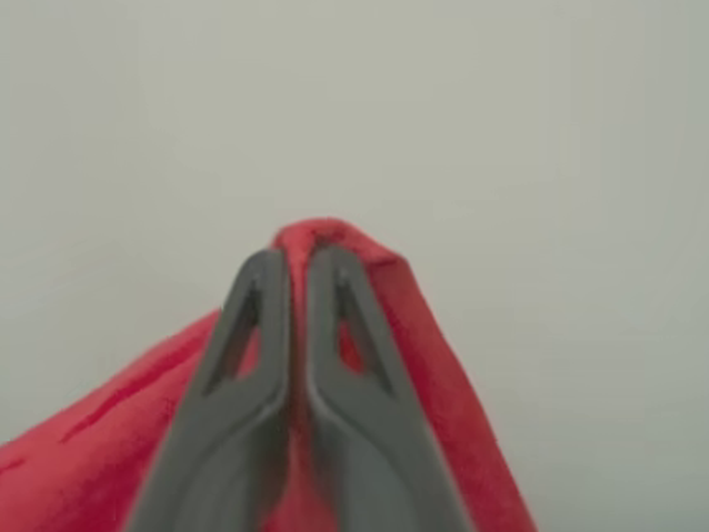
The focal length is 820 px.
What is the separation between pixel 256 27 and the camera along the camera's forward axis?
469 mm

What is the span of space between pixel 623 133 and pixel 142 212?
29.4cm

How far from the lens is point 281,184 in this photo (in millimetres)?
494

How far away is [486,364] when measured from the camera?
1.663ft

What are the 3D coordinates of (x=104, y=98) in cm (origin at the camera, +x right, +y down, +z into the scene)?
(-15.5, -10.5, 49.5)

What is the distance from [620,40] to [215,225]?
260 mm

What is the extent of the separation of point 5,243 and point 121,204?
0.295ft

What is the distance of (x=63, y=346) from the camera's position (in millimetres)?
549

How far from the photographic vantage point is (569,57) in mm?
449

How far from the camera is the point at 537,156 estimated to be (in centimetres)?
46.7

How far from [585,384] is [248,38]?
0.957 ft

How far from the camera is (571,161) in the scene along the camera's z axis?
46.4 cm

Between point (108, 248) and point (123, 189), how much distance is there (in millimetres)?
42

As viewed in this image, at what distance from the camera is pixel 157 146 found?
499 millimetres

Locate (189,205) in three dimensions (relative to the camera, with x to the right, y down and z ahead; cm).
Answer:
(-10.4, -3.9, 50.6)

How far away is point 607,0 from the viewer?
0.438 m

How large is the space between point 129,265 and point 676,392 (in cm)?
35.1

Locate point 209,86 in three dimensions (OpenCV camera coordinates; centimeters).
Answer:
(-8.8, -10.9, 48.3)
